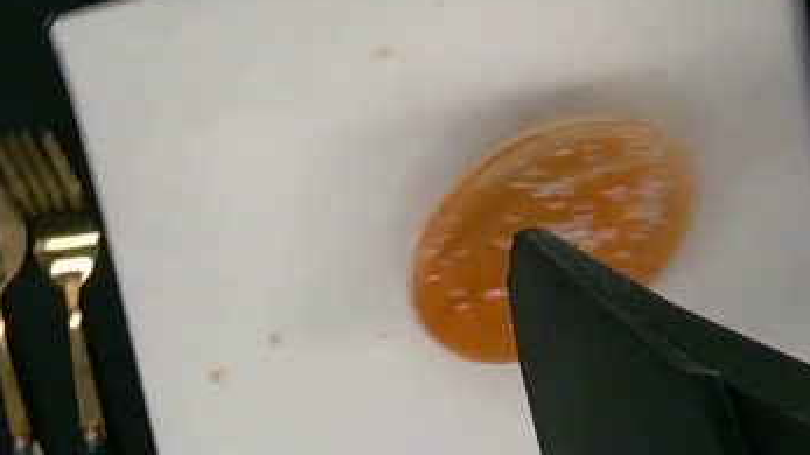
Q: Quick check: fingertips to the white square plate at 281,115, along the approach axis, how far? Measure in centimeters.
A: 10.4 cm
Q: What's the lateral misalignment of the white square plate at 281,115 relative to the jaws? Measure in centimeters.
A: right 0.6 cm
